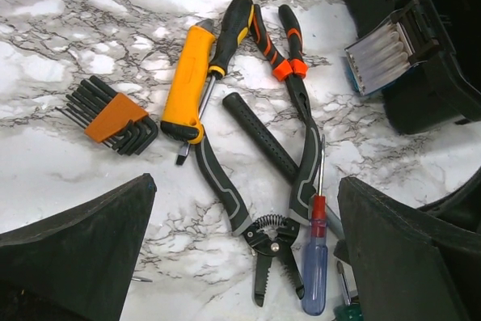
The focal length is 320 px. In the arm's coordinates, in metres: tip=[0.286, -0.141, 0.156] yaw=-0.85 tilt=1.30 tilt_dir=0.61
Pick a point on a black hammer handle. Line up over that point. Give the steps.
Black hammer handle: at (259, 133)
Where the gripper would land: (194, 227)
Offset right in the image ≈ 0.053 m
Offset up in the image ≈ 0.089 m
Image right, in the arm's axes = (cos(yaw), sin(yaw)) = (cos(-0.85), sin(-0.85)) = (0.660, -0.751)
Image up, in the arm's axes = (-sin(yaw), cos(yaw)) = (0.751, 0.660)
Move = offset right × image right + offset up × image up = 0.053 × (0.660, -0.751) + 0.089 × (0.751, 0.660) = (0.102, 0.019) m
New position = tip + move = (0.286, -0.141) + (0.102, 0.019) = (0.388, -0.122) m
Distance to move = √(0.102² + 0.019²) = 0.104 m
Already lined up (within 0.02 m)? 0.104 ≥ 0.02, so no
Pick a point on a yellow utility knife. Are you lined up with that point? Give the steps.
Yellow utility knife: at (187, 81)
Where the gripper would land: (194, 227)
Offset right in the image ≈ -0.020 m
Offset up in the image ≈ 0.127 m
Image right, in the arm's axes = (cos(yaw), sin(yaw)) = (cos(-0.85), sin(-0.85)) = (0.660, -0.751)
Image up, in the arm's axes = (-sin(yaw), cos(yaw)) = (0.751, 0.660)
Move = offset right × image right + offset up × image up = -0.020 × (0.660, -0.751) + 0.127 × (0.751, 0.660) = (0.082, 0.099) m
New position = tip + move = (0.286, -0.141) + (0.082, 0.099) = (0.368, -0.042) m
Distance to move = √(0.082² + 0.099²) = 0.129 m
Lined up (within 0.02 m)? 0.129 ≥ 0.02, so no
